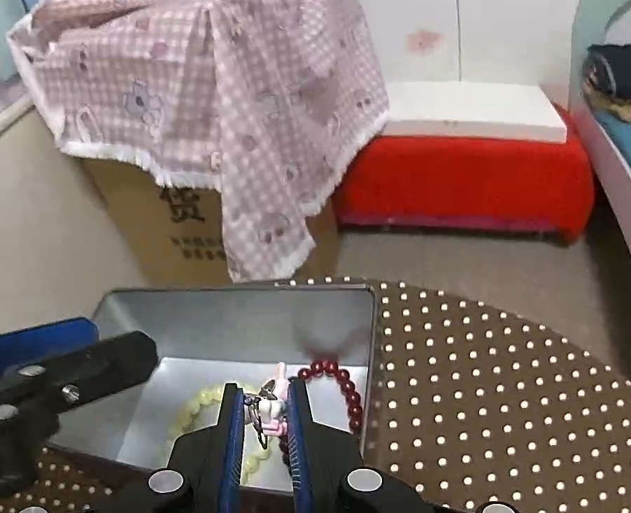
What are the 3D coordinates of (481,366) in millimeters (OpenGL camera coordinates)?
(94, -59, -224)

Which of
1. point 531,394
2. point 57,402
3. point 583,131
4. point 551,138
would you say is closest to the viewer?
point 57,402

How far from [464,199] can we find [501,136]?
0.708ft

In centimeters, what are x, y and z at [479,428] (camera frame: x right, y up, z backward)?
(8.6, -8.5, -19.8)

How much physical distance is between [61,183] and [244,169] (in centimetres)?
46.6

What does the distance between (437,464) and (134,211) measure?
0.937m

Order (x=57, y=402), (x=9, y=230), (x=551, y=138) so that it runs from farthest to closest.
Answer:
1. (x=551, y=138)
2. (x=9, y=230)
3. (x=57, y=402)

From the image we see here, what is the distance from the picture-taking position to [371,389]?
15.4cm

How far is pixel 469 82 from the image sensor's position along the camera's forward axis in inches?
49.84

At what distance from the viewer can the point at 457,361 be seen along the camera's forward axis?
0.749ft

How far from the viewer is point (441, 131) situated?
1.111 m

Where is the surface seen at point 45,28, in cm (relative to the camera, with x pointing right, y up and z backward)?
(-53.7, 49.7, -68.3)

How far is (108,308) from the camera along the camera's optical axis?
0.695 ft

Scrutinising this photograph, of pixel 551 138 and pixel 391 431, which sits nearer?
pixel 391 431

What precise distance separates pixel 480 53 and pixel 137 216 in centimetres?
113.6

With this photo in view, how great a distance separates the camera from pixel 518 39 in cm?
114.1

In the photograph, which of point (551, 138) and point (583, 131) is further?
point (583, 131)

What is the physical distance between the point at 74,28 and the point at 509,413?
100.6 cm

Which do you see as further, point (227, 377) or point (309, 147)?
point (309, 147)

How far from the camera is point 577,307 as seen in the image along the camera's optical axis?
105.3 cm

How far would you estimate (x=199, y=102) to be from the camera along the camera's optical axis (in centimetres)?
65.6

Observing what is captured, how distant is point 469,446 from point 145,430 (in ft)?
0.580

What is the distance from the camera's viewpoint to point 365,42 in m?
1.107
